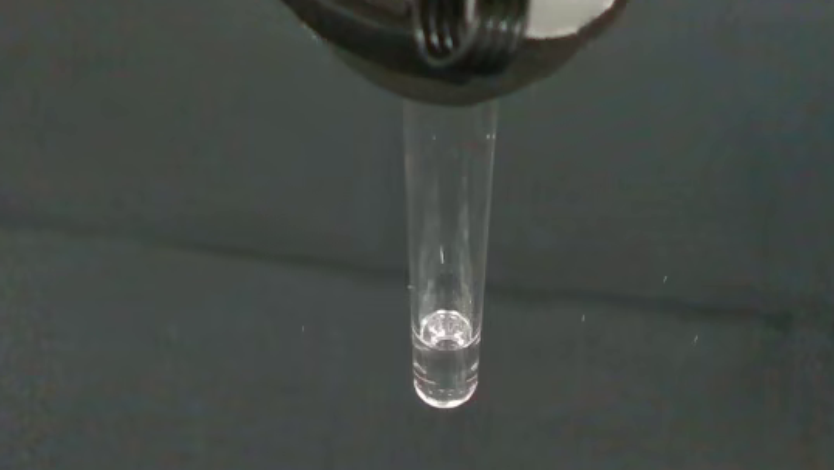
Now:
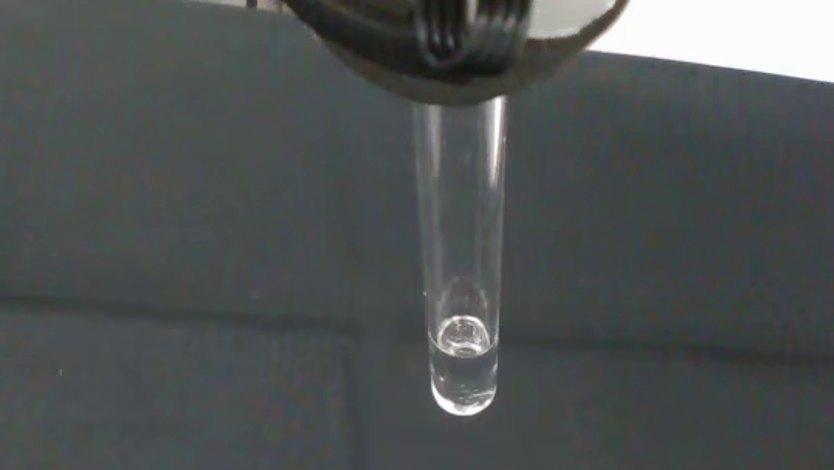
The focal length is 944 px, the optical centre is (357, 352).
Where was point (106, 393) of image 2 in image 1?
[513, 376]
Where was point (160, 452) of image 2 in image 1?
[578, 445]
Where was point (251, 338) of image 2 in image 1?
[667, 326]
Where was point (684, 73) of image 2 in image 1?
out of view
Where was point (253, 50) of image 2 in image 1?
[636, 13]
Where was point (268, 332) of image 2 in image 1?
[686, 320]
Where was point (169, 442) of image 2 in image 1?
[587, 436]
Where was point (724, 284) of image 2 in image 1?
out of view
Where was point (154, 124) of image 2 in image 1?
[537, 93]
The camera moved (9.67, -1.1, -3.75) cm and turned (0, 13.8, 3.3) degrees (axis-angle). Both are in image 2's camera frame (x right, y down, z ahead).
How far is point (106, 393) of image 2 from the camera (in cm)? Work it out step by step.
Match in image 1: (513, 376)
Lens distortion: small
With the camera's turn undone = (513, 376) rotated by (0, -13.8, -3.3) degrees = (285, 373)
Parallax in x = 285 - 106 = 179 px
Pixels from centre = 285 - 357 = -72 px
Depth = (focal length × move right - pixels from centre × move ahead) / parallax = (944 × 9.67 - (-72) × (-3.75)) / 179 = (9128.48 - 270) / 179 = 8858.48 / 179 = 49.5 cm
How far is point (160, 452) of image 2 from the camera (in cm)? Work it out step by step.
Match in image 1: (578, 445)
Lens distortion: small
With the camera's turn undone = (578, 445) rotated by (0, -13.8, -3.3) degrees = (352, 436)
Parallax in x = 352 - 160 = 192 px
Pixels from centre = 352 - 357 = -5 px
Depth = (focal length × move right - pixels from centre × move ahead) / parallax = (944 × 9.67 - (-5) × (-3.75)) / 192 = (9128.48 - 18.75) / 192 = 9109.73 / 192 = 47.4 cm
